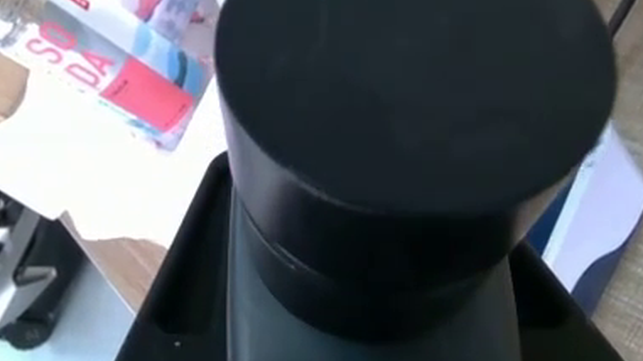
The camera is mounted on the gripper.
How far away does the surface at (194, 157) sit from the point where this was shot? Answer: about 27.3 centimetres
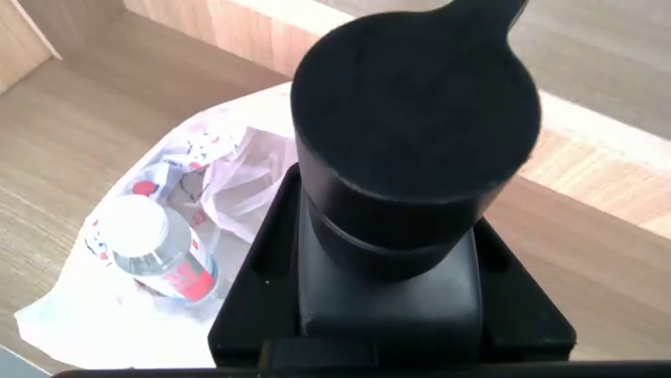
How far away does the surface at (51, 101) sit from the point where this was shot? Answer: about 41.0 centimetres
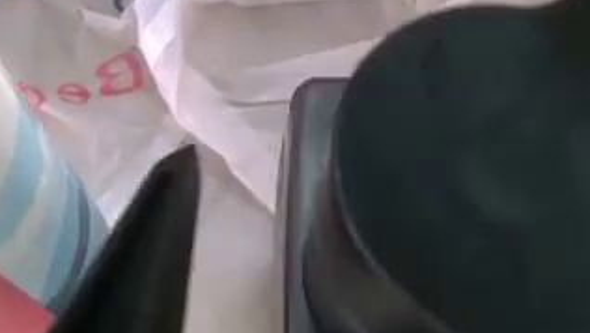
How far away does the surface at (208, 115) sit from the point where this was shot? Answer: about 19.3 centimetres
